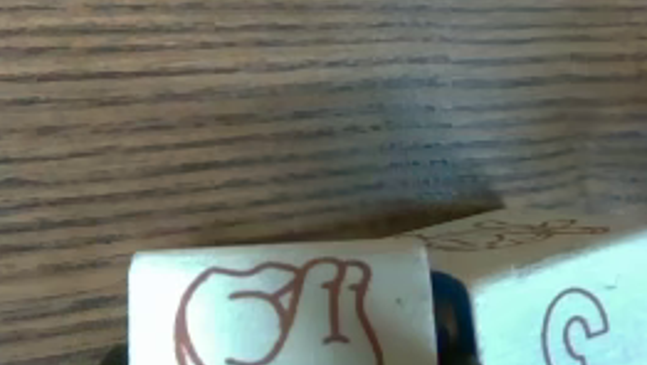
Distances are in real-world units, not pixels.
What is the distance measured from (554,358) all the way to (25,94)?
0.243 feet

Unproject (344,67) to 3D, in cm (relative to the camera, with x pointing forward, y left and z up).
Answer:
(12.0, -0.3, 1.7)

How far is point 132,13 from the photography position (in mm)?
106

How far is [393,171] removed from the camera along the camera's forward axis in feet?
0.407

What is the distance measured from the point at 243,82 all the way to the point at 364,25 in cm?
2.1

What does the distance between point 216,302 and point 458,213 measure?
0.058m

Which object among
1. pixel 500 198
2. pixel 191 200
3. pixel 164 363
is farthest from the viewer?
pixel 500 198

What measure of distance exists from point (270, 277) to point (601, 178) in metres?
0.080

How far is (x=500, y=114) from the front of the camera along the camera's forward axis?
0.132 metres

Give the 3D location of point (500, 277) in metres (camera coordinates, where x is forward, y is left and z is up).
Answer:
(0.099, -0.021, -0.011)

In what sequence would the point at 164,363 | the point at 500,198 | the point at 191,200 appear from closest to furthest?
the point at 164,363 → the point at 191,200 → the point at 500,198

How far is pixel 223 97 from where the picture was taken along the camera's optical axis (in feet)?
0.368

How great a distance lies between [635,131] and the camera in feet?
0.474

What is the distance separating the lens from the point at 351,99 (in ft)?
0.395

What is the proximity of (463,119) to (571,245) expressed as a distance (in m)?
0.031

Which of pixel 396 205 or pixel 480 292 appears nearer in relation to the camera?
pixel 480 292

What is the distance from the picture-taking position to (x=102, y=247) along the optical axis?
0.106m

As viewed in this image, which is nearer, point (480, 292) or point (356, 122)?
point (480, 292)

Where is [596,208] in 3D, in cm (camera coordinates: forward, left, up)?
(14.1, -4.7, -0.4)

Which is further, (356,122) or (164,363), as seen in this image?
(356,122)

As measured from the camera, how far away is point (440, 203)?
0.420ft

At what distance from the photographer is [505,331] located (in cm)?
9.9
